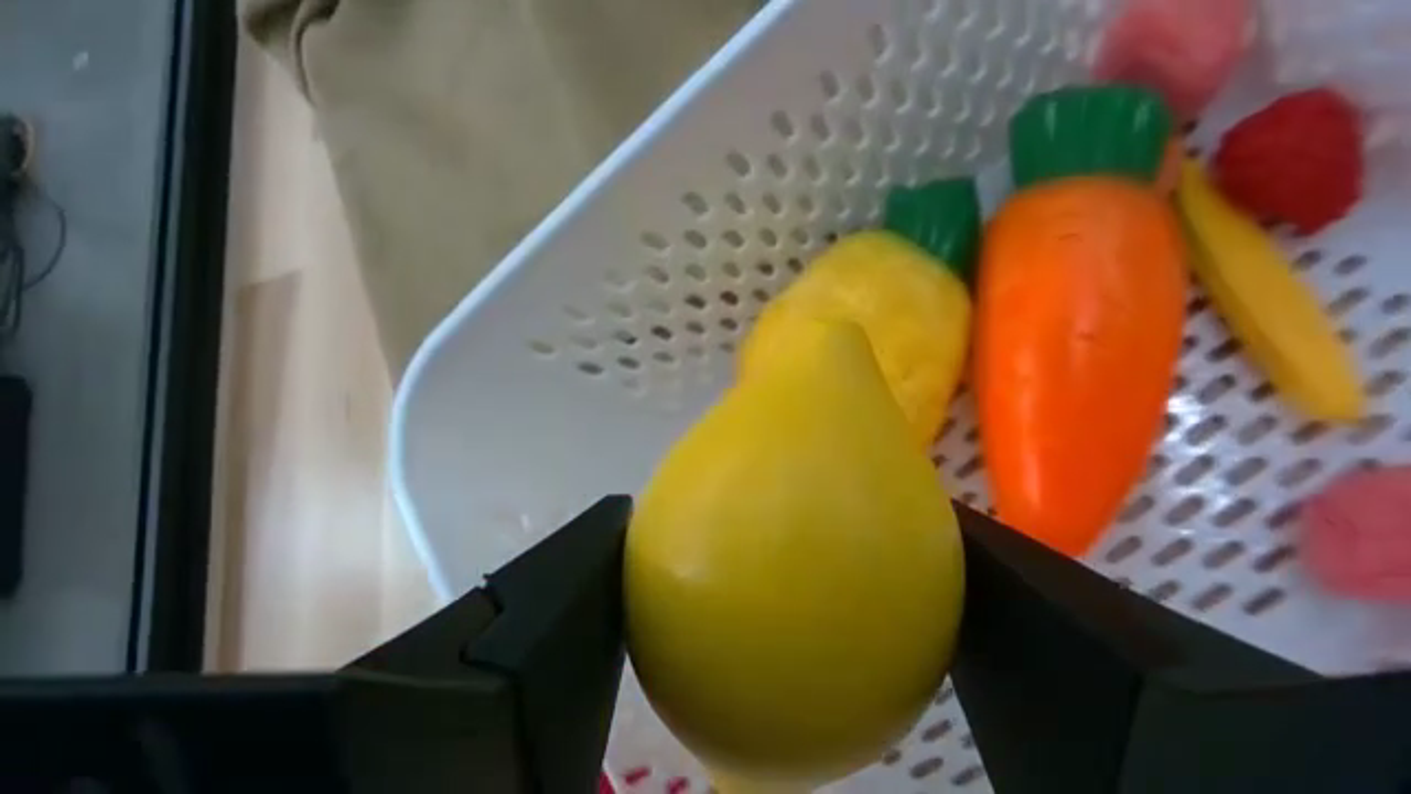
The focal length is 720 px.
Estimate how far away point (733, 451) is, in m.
0.085
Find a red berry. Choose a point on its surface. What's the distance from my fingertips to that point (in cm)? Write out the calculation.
Where the fingertips would meet: pixel (778, 528), depth ≈ 11.0 cm
Red berry: pixel (1290, 155), depth ≈ 13.8 cm
Forward = object depth − fingertip depth = 13.8 − 11.0 = 2.8 cm
Right of the fingertips ≈ 10.3 cm
Down from the fingertips ≈ -6.7 cm
Straight-line distance = √(forward² + right² + down²) = √(2.8² + 10.3² + (-6.7)²) = 12.6 cm
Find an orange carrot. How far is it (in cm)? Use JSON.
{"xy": [1081, 331], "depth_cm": 13.5}
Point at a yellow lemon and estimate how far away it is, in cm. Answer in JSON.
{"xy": [794, 530], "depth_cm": 7.9}
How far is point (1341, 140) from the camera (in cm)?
13.6
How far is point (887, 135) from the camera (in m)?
0.155
